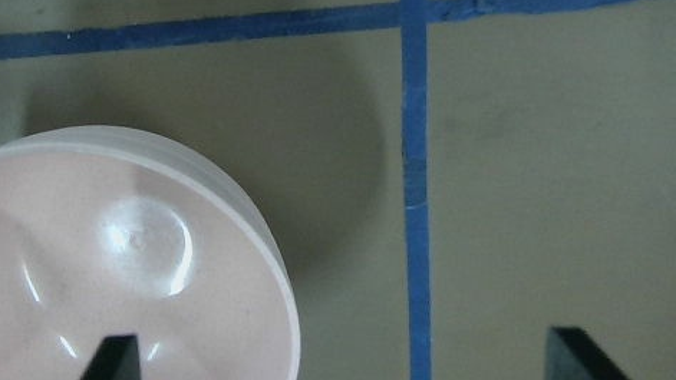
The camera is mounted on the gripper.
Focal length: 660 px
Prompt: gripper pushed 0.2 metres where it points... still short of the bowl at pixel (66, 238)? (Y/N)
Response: N.

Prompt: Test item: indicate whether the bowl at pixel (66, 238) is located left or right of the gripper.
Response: Left.

